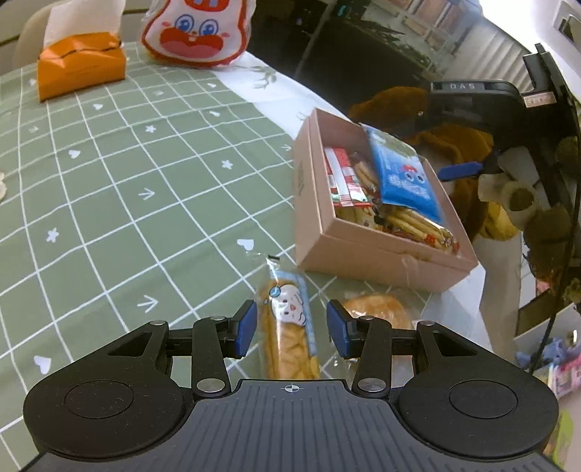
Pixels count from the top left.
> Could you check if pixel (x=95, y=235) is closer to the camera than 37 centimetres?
yes
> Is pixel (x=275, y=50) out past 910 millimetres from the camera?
yes
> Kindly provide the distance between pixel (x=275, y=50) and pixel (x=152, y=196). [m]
That's roughly 2.378 metres.
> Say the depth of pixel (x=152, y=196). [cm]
About 23.5 centimetres.
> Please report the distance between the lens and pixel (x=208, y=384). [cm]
6.0 centimetres or so.
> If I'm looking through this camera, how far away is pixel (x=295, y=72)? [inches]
I'd say 87.0 inches.
